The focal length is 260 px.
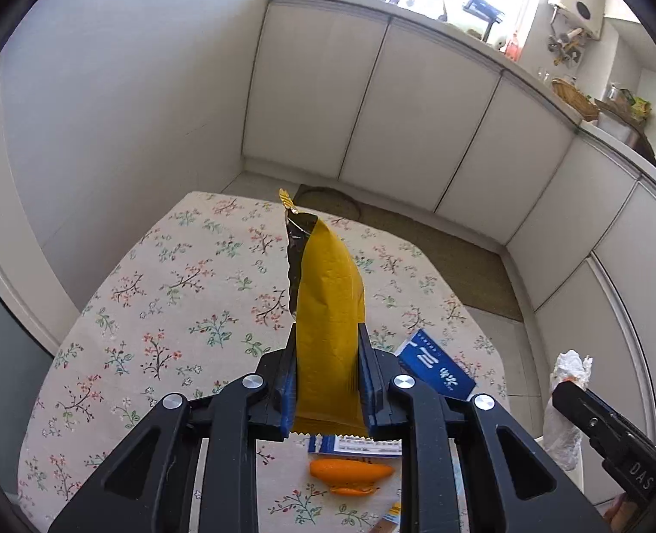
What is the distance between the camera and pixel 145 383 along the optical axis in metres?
0.210

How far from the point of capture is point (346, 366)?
0.091m

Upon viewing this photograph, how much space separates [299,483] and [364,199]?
980 mm

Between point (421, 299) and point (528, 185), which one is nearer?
point (421, 299)

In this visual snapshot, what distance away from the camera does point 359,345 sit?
96mm

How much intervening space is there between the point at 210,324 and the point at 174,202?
0.502 meters

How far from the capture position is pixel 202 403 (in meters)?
0.071

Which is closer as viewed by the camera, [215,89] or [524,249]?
[215,89]

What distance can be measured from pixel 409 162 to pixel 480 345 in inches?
27.74

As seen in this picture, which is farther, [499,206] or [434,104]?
[499,206]

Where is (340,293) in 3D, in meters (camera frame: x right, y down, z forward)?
(0.004, 0.009, 0.093)

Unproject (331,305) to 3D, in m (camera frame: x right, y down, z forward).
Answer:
(0.001, 0.014, 0.092)

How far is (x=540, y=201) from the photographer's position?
80.2 centimetres

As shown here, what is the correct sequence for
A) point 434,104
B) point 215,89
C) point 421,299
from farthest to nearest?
point 434,104 > point 215,89 > point 421,299

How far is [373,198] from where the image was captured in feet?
3.341

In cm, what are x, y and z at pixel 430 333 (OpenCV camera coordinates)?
(14.8, 9.6, 35.2)

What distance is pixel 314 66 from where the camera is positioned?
0.676 meters

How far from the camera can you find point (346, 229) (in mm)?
446

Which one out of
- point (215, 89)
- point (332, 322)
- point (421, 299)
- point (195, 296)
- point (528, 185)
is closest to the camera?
point (332, 322)

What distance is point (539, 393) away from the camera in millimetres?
598

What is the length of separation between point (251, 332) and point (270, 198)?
29.35 inches

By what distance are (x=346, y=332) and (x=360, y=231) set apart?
1.230 feet

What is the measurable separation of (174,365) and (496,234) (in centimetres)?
119.8
